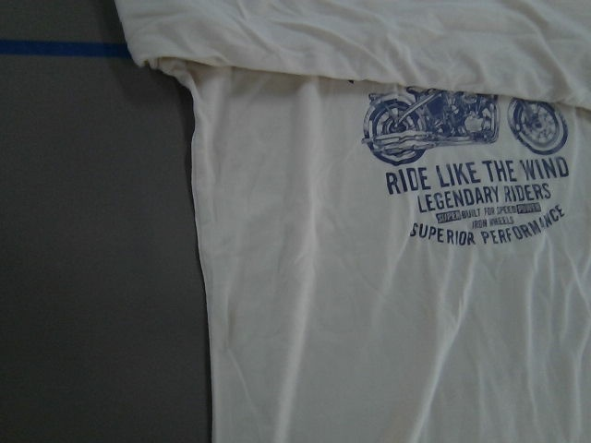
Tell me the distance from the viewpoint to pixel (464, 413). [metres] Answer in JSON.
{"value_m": 0.277}

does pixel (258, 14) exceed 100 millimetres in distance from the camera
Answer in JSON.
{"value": true}

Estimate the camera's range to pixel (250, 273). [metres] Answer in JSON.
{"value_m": 0.259}

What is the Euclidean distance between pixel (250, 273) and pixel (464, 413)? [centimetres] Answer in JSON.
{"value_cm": 16.6}

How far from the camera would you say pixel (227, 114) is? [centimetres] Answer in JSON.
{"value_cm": 27.5}

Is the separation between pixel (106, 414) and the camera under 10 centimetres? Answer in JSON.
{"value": false}

